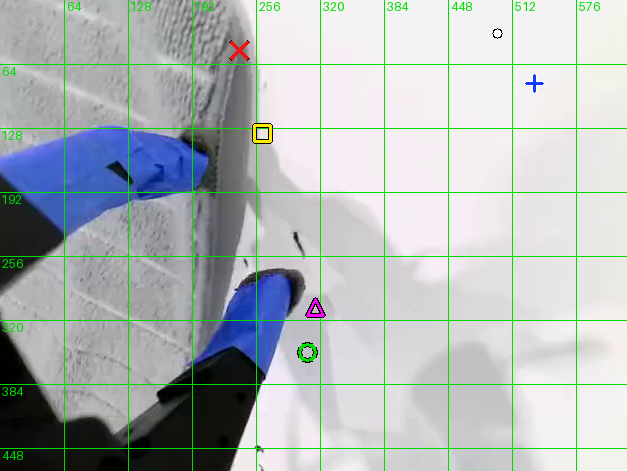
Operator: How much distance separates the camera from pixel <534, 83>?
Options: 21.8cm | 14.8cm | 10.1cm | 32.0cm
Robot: 10.1cm
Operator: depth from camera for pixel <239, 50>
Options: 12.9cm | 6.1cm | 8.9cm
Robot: 12.9cm
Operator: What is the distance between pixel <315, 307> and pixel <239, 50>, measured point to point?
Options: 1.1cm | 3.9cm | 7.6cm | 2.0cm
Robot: 7.6cm
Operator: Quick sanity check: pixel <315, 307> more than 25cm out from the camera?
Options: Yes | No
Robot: No
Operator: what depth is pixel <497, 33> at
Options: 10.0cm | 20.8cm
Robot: 10.0cm
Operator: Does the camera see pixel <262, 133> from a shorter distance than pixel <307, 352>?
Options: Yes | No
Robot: Yes
